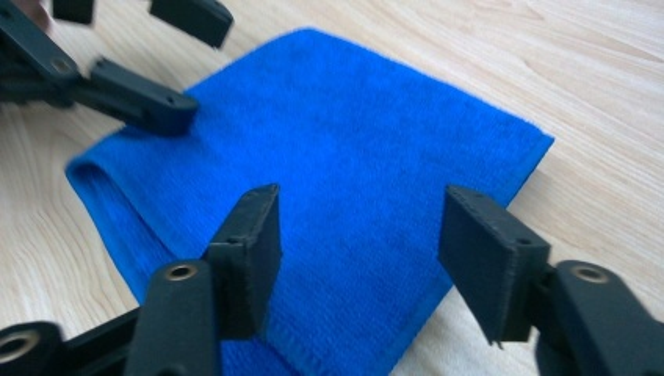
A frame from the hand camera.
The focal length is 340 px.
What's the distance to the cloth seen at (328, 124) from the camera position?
155 mm
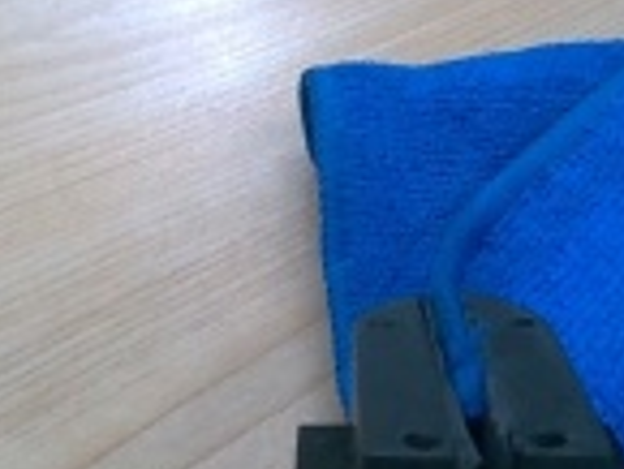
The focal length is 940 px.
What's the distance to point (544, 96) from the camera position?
182 mm
